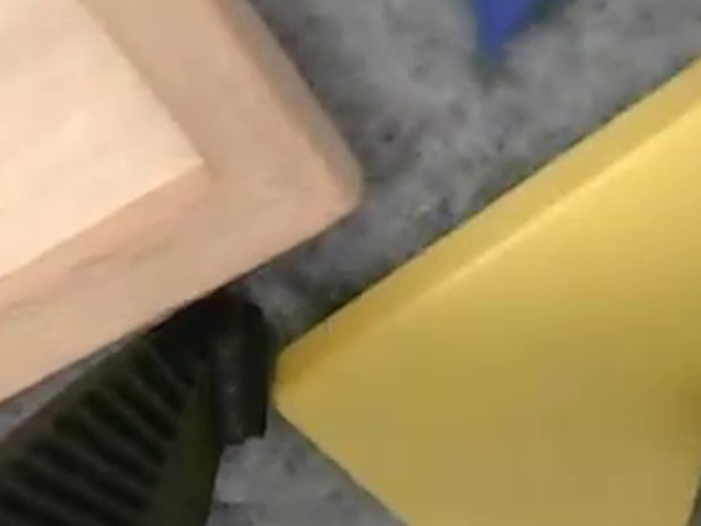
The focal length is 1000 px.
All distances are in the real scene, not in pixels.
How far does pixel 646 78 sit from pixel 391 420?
0.045 meters

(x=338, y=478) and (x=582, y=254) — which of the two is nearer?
(x=582, y=254)

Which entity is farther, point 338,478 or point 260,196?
point 338,478

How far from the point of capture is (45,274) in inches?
4.14

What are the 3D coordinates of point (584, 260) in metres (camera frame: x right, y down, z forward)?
(0.023, 0.000, 0.098)

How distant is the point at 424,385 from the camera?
0.108 metres

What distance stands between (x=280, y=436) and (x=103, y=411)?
2.9 cm

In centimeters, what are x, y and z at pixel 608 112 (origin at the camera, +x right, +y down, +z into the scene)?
(2.6, -1.5, 10.0)

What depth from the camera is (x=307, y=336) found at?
11.3 centimetres

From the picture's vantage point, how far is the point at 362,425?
0.112 meters

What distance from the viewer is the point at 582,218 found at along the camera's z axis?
0.096 m

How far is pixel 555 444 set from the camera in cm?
11.2

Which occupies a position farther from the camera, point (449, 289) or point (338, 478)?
point (338, 478)

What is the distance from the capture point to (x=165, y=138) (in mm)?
101

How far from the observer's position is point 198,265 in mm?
98

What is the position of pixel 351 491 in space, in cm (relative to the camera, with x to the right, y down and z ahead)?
(0.0, 2.8, 12.9)

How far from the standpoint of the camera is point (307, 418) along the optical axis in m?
0.112

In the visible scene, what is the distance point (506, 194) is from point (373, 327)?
0.020m

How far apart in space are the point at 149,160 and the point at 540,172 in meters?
0.040

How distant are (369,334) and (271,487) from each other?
0.033 m
